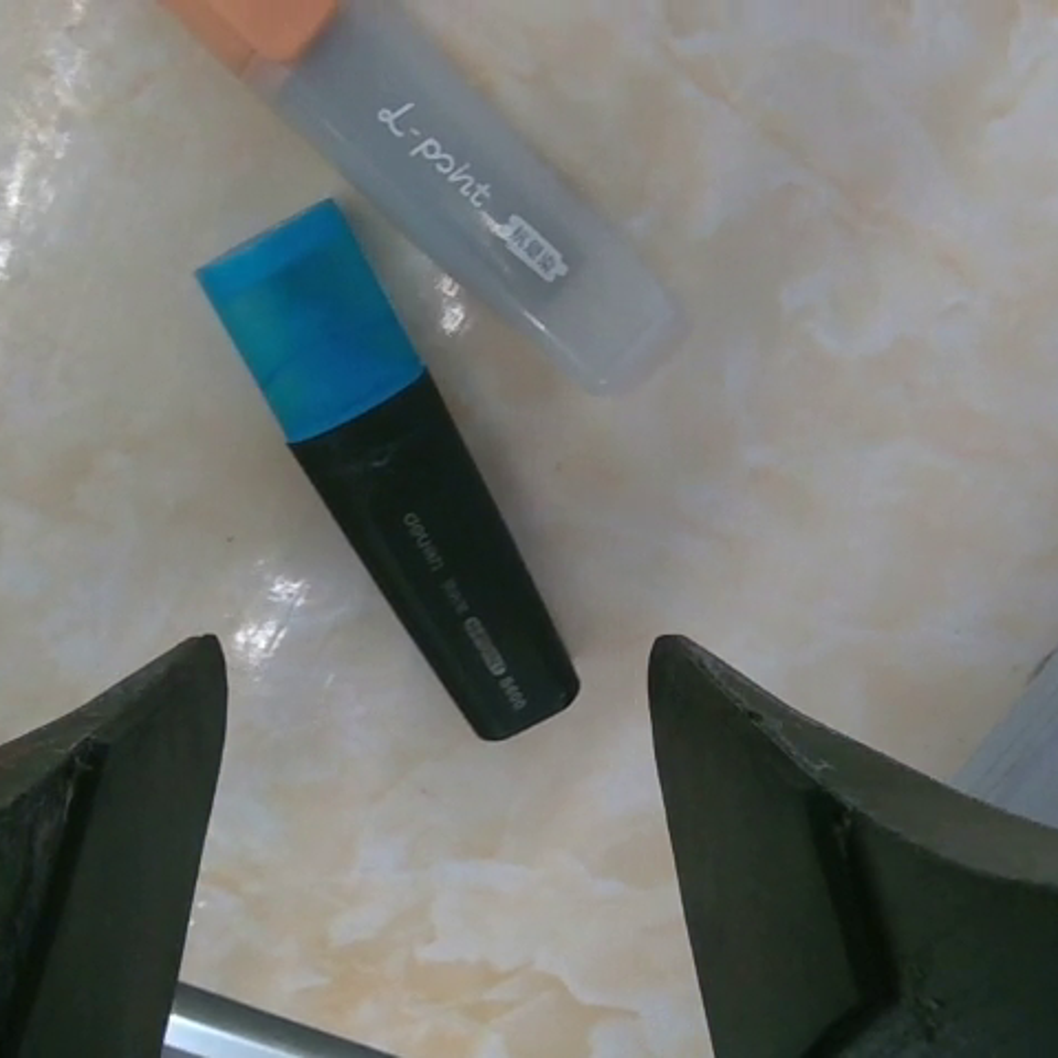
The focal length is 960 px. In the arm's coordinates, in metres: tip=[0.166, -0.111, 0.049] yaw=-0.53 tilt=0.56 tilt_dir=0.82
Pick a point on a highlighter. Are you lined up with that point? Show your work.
Highlighter: at (353, 76)
Going straight down, the gripper lands at: (417, 597)
Offset right in the image ≈ -0.009 m
Offset up in the image ≈ 0.087 m
Image right, in the arm's axes = (cos(yaw), sin(yaw)) = (cos(-0.53), sin(-0.53)) = (0.863, -0.506)
Image up, in the arm's axes = (-sin(yaw), cos(yaw)) = (0.506, 0.863)
Move = offset right × image right + offset up × image up = -0.009 × (0.863, -0.506) + 0.087 × (0.506, 0.863) = (0.036, 0.080) m
Goal = tip + move = (0.166, -0.111) + (0.036, 0.080) = (0.202, -0.031) m
Distance to move = √(0.036² + 0.080²) = 0.088 m
Lined up (within 0.02 m)? 0.088 ≥ 0.02, so no
